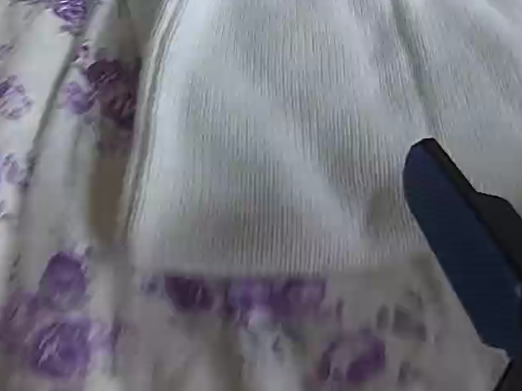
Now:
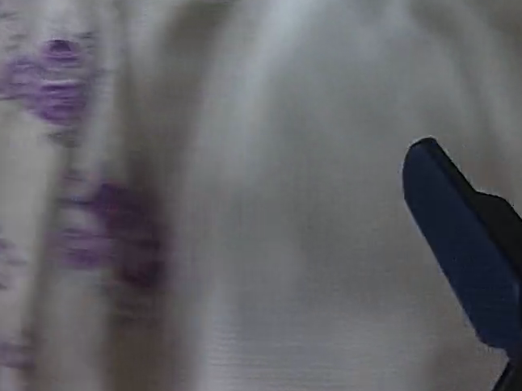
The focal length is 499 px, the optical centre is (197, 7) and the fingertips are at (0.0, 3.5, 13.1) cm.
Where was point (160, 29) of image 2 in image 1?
out of view
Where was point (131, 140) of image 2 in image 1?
[123, 31]
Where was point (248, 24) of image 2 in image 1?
out of view
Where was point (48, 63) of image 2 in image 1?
out of view
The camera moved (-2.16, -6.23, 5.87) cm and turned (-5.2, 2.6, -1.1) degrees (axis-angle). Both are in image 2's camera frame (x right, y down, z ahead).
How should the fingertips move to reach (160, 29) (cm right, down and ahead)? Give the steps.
In image 1: out of view, so can't triangulate
Estimated depth: about 20.9 cm
Right of the camera = (x - centre x) * depth / focal length = (160 - 197) * 20.9 / 499 = -1.5 cm
Down from the camera = (y - centre y) * depth / focal length = (29 - 7) * 20.9 / 499 = 0.9 cm
From the fingertips = (right, down, depth) - fingertips = (-1.5, 0.9, 20.9) - (0.0, 3.5, 13.1) = (-1.5, -2.6, 7.8) cm
Between the fingers? no
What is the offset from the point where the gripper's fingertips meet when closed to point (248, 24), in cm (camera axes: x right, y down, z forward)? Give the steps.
In image 1: out of view, so can't triangulate
Estimated depth: about 20.3 cm
Right of the camera = (x - centre x) * depth / focal length = (248 - 197) * 20.3 / 499 = 2.1 cm
Down from the camera = (y - centre y) * depth / focal length = (24 - 7) * 20.3 / 499 = 0.7 cm
From the fingertips = (right, down, depth) - fingertips = (2.1, 0.7, 20.3) - (0.0, 3.5, 13.1) = (2.1, -2.8, 7.2) cm
Between the fingers? no
